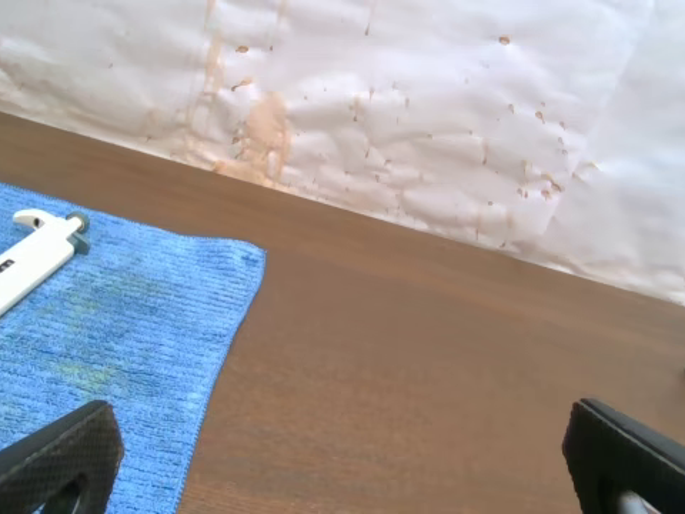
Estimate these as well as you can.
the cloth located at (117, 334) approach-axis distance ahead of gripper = 187 millimeters
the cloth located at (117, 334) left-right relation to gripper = left
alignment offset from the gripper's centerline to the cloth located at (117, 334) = left 164 millimeters, down 119 millimeters
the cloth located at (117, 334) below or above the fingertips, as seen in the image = above
